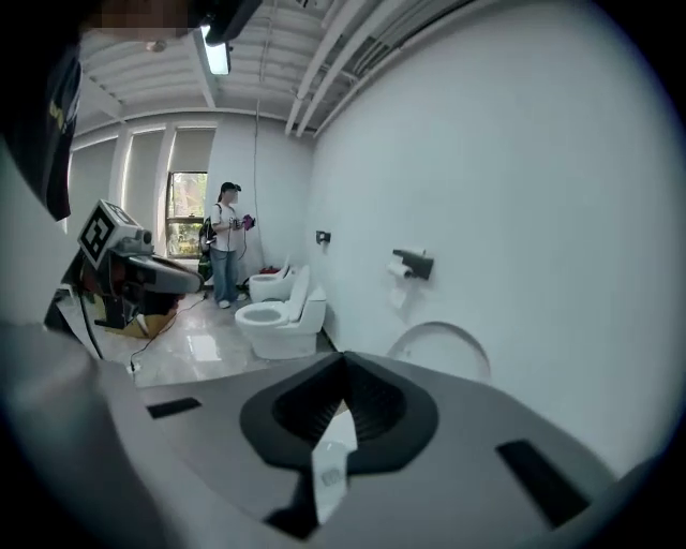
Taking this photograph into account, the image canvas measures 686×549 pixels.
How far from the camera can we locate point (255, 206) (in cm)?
209.4

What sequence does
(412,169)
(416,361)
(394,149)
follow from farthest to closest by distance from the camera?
(394,149) > (412,169) > (416,361)

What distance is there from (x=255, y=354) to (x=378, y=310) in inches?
46.08

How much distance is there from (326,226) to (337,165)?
25.11 inches

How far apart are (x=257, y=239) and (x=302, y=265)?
2.600 ft

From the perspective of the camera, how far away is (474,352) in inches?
13.26

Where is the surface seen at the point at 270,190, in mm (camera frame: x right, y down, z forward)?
(-1059, -1214, 2116)

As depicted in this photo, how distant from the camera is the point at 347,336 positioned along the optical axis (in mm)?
1253

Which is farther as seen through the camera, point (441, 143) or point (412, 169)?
point (412, 169)

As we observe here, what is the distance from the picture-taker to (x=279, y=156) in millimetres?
2006

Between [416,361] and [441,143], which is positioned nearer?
[416,361]

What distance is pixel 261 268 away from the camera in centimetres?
236.4

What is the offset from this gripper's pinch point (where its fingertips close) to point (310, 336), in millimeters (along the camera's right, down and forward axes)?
(-278, 513, 1255)

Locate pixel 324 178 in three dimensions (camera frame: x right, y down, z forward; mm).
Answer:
(-216, -1116, 1750)

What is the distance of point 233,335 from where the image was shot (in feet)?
4.610

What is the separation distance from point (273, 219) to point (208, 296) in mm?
1504

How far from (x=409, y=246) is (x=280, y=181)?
7.329 ft

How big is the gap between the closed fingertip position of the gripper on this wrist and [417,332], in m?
0.477

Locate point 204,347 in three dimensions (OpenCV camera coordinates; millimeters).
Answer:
(-1272, 695, 1133)

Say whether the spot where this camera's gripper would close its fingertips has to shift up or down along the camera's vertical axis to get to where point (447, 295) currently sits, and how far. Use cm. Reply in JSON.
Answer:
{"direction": "down", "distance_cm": 3.9}

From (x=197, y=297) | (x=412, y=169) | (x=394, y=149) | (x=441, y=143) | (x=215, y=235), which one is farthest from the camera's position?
(x=197, y=297)

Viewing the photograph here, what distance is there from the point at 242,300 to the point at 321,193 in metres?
1.795

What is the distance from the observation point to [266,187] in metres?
2.076

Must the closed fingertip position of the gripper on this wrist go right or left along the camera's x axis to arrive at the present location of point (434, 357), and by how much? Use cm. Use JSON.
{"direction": "right", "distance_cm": 29.3}

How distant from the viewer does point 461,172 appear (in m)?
0.487

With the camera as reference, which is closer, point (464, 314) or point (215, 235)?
point (464, 314)

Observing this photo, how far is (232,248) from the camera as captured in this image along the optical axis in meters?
1.808
